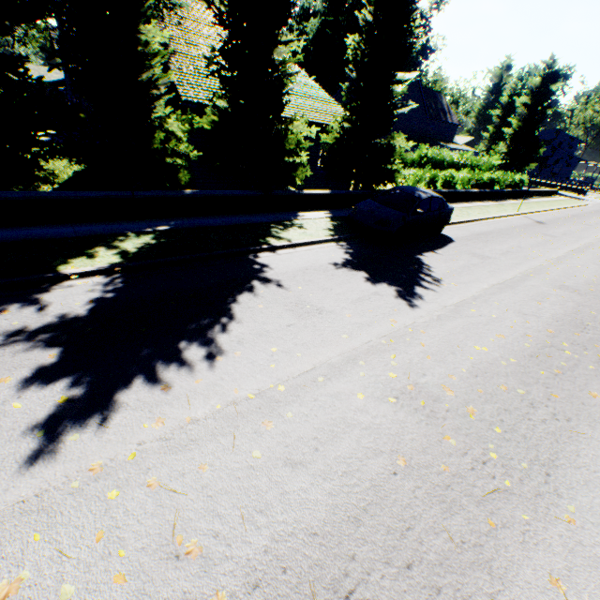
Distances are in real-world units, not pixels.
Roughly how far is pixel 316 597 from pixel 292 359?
272 cm

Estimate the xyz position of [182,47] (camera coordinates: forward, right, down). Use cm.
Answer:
(1290, -506, -1086)

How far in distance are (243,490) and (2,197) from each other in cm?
902

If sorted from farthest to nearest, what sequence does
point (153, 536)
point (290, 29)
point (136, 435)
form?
point (290, 29) > point (136, 435) > point (153, 536)

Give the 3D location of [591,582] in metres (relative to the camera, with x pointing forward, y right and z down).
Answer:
(2.64, 2.56, 2.48)

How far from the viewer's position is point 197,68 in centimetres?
1284

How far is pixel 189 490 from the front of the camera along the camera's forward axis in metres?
2.85

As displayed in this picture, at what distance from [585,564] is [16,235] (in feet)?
35.8

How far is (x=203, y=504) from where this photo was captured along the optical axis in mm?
2764

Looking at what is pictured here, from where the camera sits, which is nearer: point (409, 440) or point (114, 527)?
point (114, 527)

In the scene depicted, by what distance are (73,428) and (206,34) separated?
17696 mm

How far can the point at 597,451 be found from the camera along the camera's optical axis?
3883mm

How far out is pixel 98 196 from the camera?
8.39 metres

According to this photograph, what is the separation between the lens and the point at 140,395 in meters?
3.72

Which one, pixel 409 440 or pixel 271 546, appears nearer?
pixel 271 546

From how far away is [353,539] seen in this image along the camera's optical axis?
8.79 feet

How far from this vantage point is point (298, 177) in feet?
41.1

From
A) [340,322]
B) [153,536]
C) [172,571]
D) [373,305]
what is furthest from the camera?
[373,305]

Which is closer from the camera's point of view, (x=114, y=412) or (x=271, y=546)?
(x=271, y=546)

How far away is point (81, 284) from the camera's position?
576 centimetres

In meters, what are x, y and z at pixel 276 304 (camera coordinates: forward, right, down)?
(6.02, -0.48, 0.08)

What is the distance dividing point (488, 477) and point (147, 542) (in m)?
3.49

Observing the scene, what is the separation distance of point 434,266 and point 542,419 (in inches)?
221
